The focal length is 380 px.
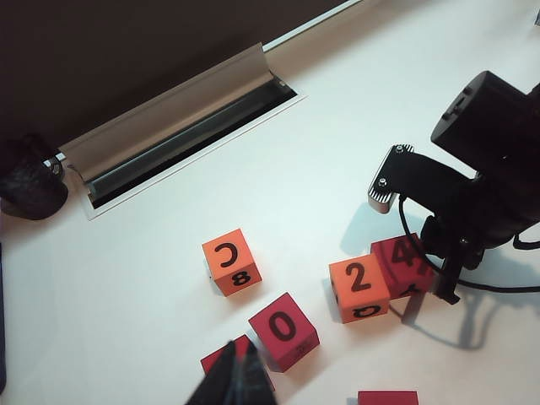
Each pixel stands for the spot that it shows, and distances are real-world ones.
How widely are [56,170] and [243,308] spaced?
0.39 meters

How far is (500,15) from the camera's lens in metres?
0.69

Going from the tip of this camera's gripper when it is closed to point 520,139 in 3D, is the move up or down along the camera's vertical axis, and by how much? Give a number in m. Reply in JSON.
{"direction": "up", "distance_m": 0.081}

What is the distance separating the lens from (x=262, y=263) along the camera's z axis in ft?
1.59

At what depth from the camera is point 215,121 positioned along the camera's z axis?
0.65m

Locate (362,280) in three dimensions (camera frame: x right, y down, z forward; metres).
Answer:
(0.089, 0.080, 0.399)

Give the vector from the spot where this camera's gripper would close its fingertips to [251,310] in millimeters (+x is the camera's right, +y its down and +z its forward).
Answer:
(-22, 89, 359)

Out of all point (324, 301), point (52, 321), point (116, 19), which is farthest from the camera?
point (116, 19)

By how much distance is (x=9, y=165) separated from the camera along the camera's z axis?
1.733ft

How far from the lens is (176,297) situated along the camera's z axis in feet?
1.57

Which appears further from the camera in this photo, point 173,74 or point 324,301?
point 173,74

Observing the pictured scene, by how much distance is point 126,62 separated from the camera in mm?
589

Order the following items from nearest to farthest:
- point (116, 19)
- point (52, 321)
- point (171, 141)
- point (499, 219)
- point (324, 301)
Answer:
1. point (499, 219)
2. point (324, 301)
3. point (52, 321)
4. point (116, 19)
5. point (171, 141)

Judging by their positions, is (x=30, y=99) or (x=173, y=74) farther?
(x=173, y=74)

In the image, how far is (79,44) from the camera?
53.5cm

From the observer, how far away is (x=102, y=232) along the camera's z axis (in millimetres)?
556

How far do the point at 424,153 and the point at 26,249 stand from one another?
59.1 cm

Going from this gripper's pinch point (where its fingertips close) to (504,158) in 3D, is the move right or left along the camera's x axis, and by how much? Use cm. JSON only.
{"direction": "right", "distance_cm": 16.8}

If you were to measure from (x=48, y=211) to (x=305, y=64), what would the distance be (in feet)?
1.62

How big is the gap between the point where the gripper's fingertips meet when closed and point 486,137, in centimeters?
24.5

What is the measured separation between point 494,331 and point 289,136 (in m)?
0.38

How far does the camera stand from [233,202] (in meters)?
0.55

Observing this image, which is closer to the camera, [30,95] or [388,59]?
[30,95]

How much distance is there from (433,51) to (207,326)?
577 mm

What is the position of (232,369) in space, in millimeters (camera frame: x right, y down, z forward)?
(-10, 39, 89)

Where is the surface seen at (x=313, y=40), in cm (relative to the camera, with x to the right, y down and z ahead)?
(7.0, -31.4, 73.8)

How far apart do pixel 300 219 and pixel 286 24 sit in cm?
40.3
